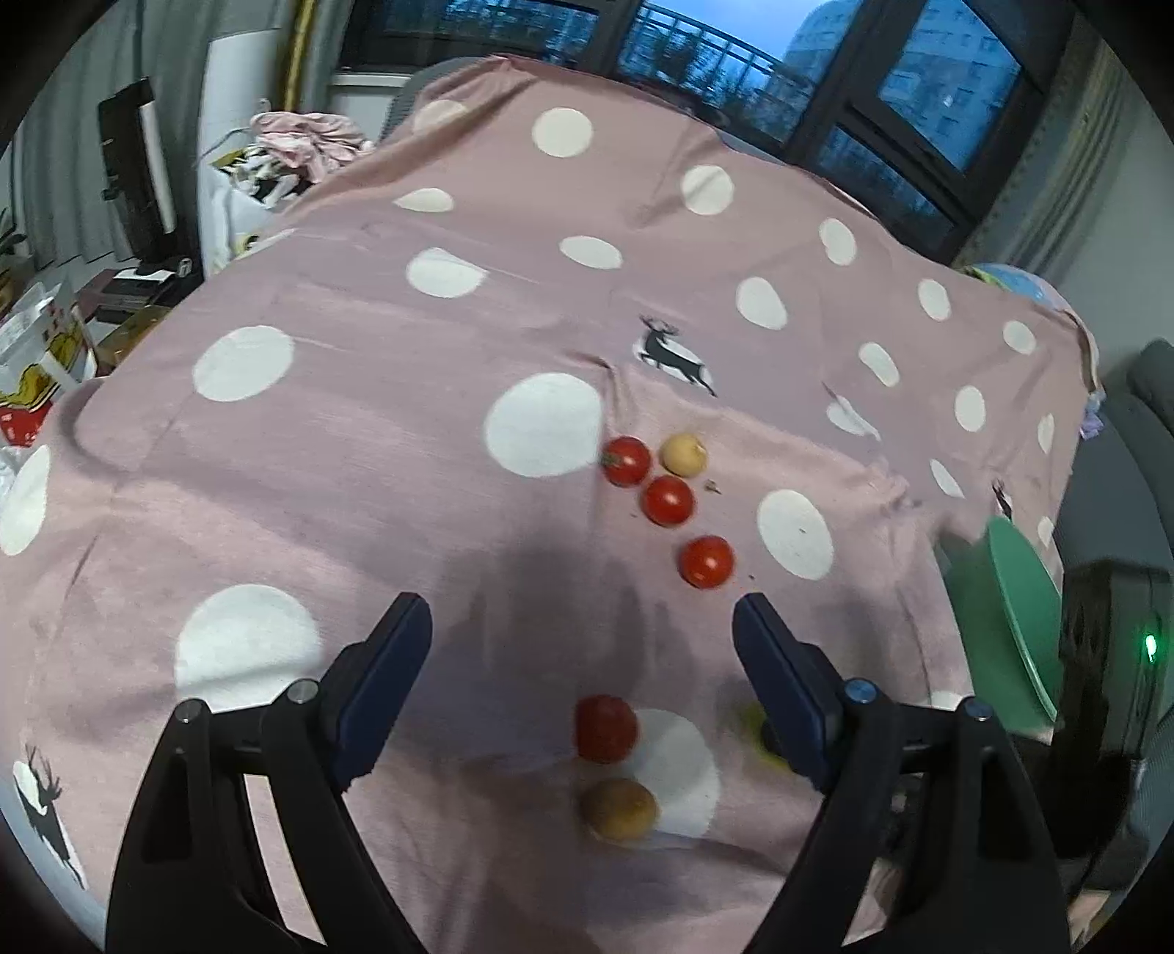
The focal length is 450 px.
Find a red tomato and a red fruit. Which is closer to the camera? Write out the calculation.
Red tomato: pixel (706, 558), depth: about 21.5 cm
Red fruit: pixel (605, 720), depth: about 14.8 cm
Depths: 14.8 < 21.5
Answer: red fruit
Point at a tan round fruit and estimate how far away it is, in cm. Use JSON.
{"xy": [617, 809], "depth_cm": 12.6}
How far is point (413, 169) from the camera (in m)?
0.407
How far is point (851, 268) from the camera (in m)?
0.487
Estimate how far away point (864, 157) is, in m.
0.882
